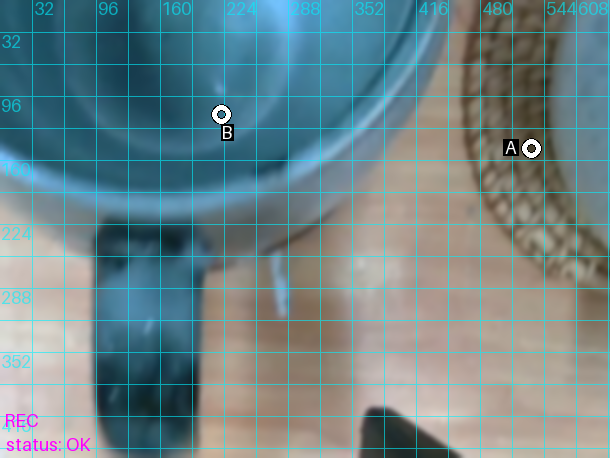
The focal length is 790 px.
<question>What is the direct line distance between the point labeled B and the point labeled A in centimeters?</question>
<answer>7.6 centimetres</answer>
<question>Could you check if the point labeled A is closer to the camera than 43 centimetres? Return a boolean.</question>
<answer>true</answer>
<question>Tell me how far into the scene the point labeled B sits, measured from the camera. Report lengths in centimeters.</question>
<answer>19.2 centimetres</answer>
